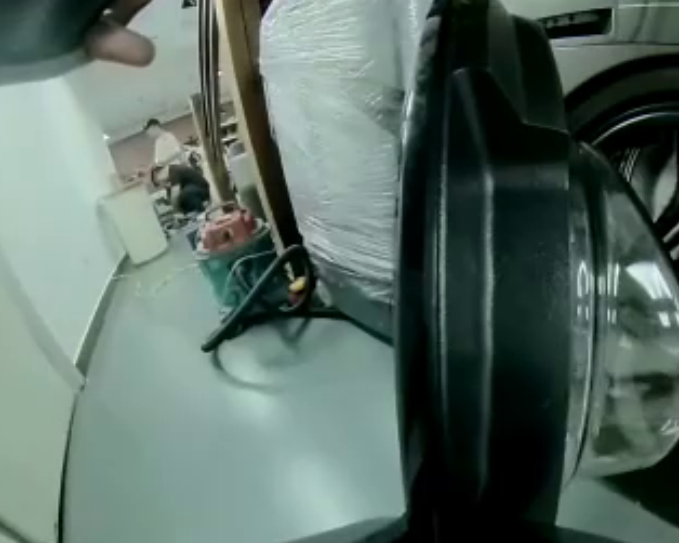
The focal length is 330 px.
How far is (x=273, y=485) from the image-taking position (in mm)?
715

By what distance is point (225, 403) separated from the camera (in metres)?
1.051

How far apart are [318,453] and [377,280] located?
1.592ft

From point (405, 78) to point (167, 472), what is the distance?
118.7 cm

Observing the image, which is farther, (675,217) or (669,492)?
(675,217)

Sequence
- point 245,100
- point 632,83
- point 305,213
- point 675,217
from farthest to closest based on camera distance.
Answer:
point 245,100, point 305,213, point 675,217, point 632,83

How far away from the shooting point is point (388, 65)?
0.704 m

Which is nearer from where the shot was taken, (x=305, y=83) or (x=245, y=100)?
(x=305, y=83)

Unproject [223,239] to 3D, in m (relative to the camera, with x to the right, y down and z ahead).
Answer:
(-0.439, -0.129, 1.327)

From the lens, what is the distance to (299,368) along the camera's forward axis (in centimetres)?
108.4

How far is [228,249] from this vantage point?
4.330ft

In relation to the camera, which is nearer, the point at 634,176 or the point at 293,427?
the point at 634,176

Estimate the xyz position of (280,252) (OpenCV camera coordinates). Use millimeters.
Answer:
(-286, -96, 1680)

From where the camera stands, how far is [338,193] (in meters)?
0.919

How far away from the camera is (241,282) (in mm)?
1219

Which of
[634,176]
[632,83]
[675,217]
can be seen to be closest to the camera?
[632,83]

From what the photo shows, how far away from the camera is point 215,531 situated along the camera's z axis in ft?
2.142

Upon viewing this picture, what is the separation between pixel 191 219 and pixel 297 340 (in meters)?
3.930

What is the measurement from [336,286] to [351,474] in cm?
64.6

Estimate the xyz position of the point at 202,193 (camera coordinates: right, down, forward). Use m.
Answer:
(-1.780, -1.025, 4.497)

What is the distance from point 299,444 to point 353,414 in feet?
0.538

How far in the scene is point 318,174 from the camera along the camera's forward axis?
96.5 cm

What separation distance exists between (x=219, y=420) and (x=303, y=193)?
2.460 feet
